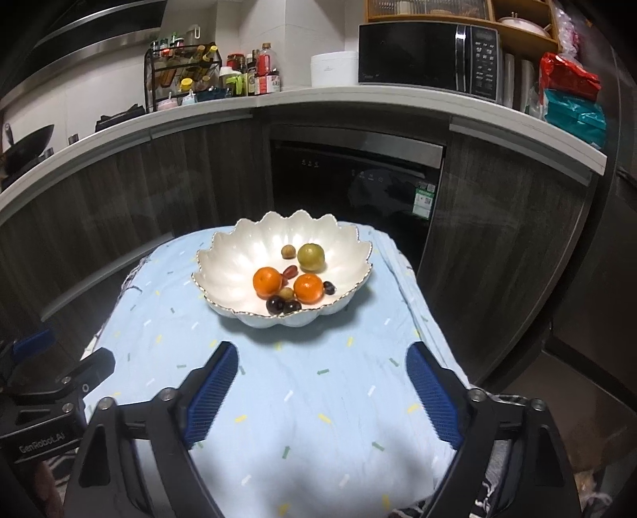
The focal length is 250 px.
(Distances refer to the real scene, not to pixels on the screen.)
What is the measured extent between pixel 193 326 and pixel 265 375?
146 millimetres

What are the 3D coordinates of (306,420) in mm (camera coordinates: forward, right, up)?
(231, -16, -158)

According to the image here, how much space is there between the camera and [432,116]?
38.8cm

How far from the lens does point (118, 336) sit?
294 millimetres

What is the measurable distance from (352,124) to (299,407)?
0.60 metres

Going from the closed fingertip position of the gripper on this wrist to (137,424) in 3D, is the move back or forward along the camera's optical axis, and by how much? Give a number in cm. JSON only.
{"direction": "back", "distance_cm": 7.6}

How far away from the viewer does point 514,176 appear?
331 millimetres

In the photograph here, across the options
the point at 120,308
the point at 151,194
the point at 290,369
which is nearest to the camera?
the point at 290,369

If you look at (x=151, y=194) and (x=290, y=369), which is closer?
(x=290, y=369)

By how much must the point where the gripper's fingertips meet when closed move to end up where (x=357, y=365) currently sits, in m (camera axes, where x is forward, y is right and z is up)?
(0.158, 0.044, -0.076)

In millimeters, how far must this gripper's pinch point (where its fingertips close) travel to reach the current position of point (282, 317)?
155

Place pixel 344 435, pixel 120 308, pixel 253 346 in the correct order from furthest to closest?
1. pixel 120 308
2. pixel 253 346
3. pixel 344 435

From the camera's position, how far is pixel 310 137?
0.64 metres

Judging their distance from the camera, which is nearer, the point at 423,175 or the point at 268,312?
the point at 268,312

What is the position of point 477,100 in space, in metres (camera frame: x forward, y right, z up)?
(0.286, 0.277, 0.309)

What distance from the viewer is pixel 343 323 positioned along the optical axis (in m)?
0.34

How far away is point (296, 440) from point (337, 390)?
0.08m

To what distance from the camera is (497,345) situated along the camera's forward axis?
50.7 cm

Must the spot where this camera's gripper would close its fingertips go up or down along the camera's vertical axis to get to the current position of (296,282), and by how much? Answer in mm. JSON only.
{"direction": "up", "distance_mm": 24}

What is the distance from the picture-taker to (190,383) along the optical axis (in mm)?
75

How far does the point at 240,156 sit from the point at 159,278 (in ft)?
1.75

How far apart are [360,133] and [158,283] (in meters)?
0.57

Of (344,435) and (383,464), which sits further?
(344,435)

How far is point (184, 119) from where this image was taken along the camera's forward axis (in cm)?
53.2

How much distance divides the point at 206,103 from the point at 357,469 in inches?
34.43

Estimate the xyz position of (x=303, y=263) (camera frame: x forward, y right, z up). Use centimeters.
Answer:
(41.4, -3.0, 1.8)

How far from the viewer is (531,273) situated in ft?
1.25
